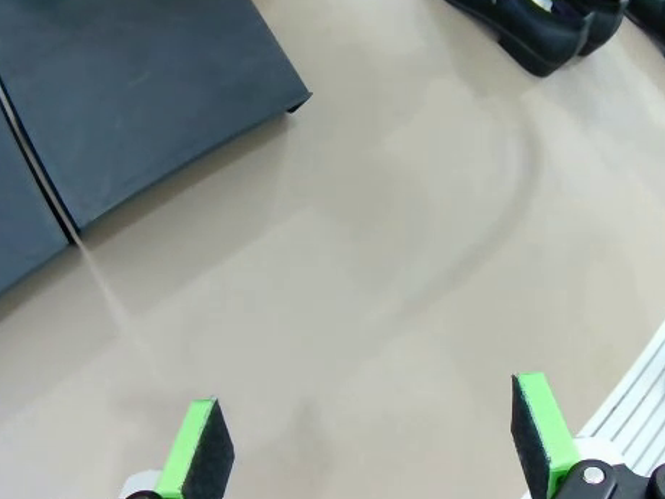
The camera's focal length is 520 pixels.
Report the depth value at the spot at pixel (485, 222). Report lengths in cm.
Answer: Somewhere near 50 cm.
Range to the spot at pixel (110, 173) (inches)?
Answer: Approximately 14 in.
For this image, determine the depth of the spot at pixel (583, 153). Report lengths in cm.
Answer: It's roughly 56 cm from the lens.
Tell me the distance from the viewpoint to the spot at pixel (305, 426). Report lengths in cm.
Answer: Estimated at 40 cm.
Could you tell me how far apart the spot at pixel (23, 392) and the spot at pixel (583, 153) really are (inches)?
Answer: 24 in
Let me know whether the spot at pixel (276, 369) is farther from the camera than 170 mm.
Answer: yep
